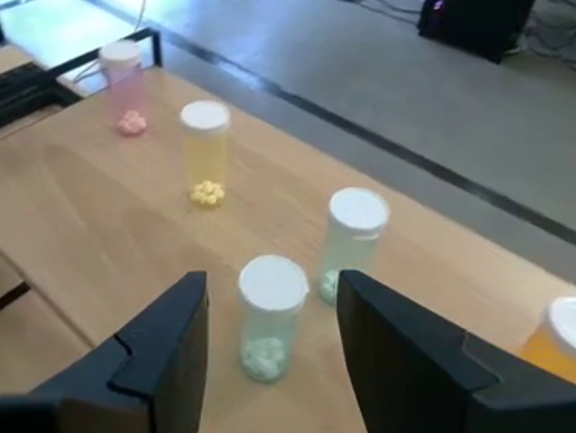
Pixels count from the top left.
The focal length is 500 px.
[request] what's the gap in depth from the orange bottle at (x=570, y=342) to the pink bottle at (x=122, y=88)
A. 7.1 centimeters B. 23.8 centimeters C. 13.0 centimeters
[reply] C
[request] the depth at the green bottle at (x=267, y=314)?
A. 18.8 centimeters B. 8.7 centimeters
[reply] A
[request] Which has the lower depth value, point (x=280, y=221) or point (x=274, y=107)?
A. point (x=280, y=221) B. point (x=274, y=107)
[reply] A
[request] Camera-to-point (x=403, y=76) range?
A. 507.7 centimeters B. 235.8 centimeters
[reply] B
[request] For point (x=122, y=306) and point (x=522, y=240), which is farther from the camera?
A. point (x=122, y=306) B. point (x=522, y=240)
[reply] B
[request] need distance the green bottle at (x=267, y=314) to the pink bottle at (x=122, y=88)
A. 40.5 centimeters B. 10.5 centimeters C. 20.6 centimeters
[reply] C
[request] From where this photo was taken, how far away is point (x=468, y=153)?
A. 303.3 centimeters B. 198.9 centimeters C. 462.6 centimeters D. 705.6 centimeters
[reply] B
[request] How far back from the lens is point (x=266, y=87)?
A. 219.4 centimeters B. 1664.3 centimeters C. 847.0 centimeters D. 431.1 centimeters
[reply] A
